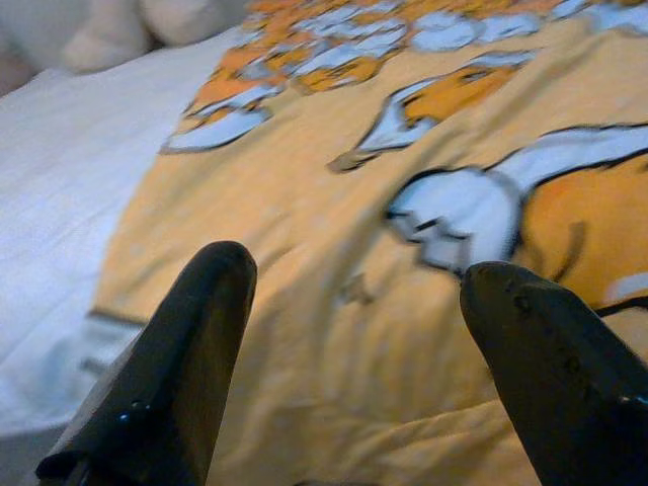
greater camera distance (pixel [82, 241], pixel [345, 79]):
Pixel [345, 79].
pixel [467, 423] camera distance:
29.6cm.
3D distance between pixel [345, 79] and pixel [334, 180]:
28.0cm.
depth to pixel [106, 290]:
34.8cm.
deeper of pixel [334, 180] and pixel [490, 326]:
Pixel [334, 180].
